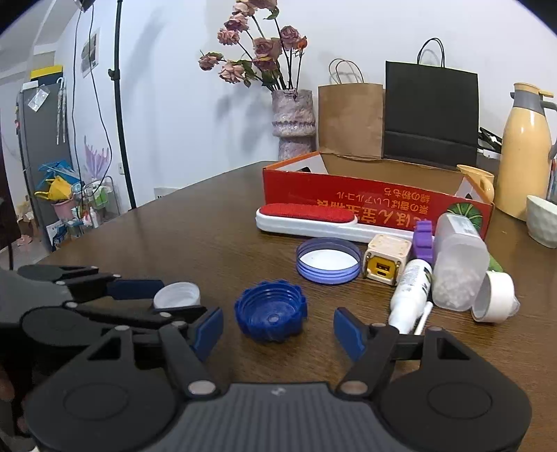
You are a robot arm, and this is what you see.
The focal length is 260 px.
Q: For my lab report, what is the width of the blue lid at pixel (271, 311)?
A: Maybe 5.0 centimetres.
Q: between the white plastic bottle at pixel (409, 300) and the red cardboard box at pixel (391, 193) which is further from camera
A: Probably the red cardboard box.
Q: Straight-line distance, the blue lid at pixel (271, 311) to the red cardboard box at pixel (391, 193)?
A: My estimate is 21.7 centimetres.
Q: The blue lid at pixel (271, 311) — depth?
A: Estimated at 17.7 centimetres.
